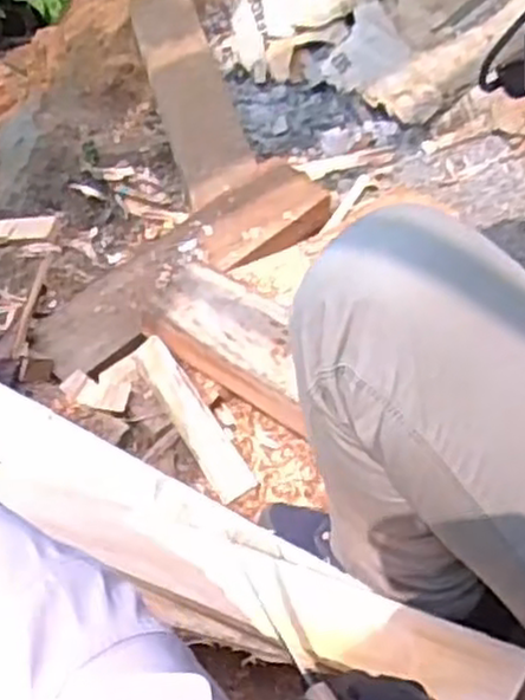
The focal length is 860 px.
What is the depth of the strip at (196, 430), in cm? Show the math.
Opposite edges: (145, 340), (242, 497)
Actual size ≈ 22.4 cm
Size in the image = √((242 − 145)² + (497 − 340)²) = 185 px
Depth = focal length × actual size / size in the image = 860 × 22.4 / 185 = 104.1 cm
